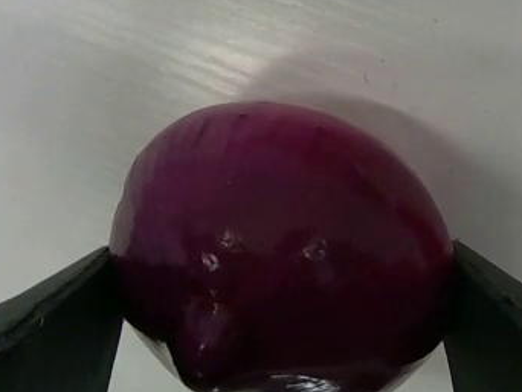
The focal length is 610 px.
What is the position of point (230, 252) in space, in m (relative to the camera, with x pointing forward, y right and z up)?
(0.110, -0.005, -0.010)

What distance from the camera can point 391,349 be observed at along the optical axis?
0.12 meters

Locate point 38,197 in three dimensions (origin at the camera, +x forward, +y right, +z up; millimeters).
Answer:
(202, -72, 0)

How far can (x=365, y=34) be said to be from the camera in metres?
0.14

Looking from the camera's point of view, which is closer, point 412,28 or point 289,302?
point 289,302

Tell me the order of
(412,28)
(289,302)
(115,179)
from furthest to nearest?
(115,179)
(412,28)
(289,302)

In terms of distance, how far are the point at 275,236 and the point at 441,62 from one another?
0.06 metres

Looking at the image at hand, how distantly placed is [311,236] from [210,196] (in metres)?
0.02

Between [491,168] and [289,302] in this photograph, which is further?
[491,168]

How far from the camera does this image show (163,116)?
17.3cm

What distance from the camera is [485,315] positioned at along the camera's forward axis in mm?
113

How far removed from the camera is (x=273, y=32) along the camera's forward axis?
0.496ft

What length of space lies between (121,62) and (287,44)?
1.95 inches

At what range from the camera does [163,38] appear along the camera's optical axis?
163 millimetres

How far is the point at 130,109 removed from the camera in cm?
17.6

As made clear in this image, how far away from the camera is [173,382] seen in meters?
0.21

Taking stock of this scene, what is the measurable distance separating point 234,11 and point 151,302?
77 mm

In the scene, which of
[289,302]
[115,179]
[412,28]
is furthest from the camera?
[115,179]

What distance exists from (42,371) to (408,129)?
9.8 centimetres

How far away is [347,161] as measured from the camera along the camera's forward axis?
0.12 m

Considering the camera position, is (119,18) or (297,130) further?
(119,18)

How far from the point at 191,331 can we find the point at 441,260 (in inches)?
2.08

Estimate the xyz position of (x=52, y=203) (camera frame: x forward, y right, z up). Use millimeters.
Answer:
(201, -67, -2)
